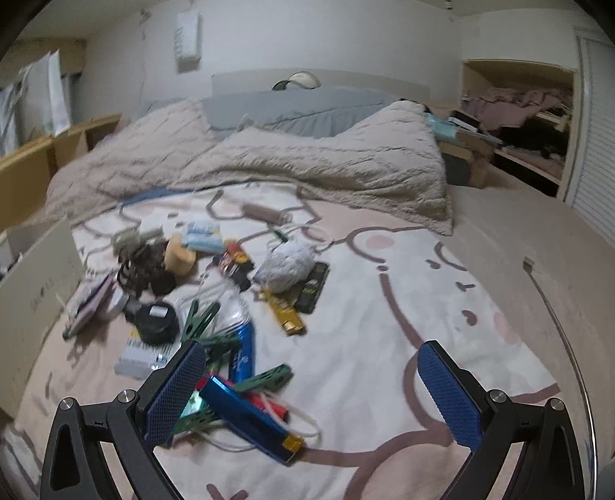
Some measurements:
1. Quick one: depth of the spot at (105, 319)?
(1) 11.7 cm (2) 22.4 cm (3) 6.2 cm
2
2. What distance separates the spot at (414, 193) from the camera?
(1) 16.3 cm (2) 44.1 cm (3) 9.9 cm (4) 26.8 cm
2
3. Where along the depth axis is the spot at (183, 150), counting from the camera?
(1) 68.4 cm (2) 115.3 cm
1
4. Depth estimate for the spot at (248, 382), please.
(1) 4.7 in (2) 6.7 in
2
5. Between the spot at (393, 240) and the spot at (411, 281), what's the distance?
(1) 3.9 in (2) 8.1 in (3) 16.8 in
1
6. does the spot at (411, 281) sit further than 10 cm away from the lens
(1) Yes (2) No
1
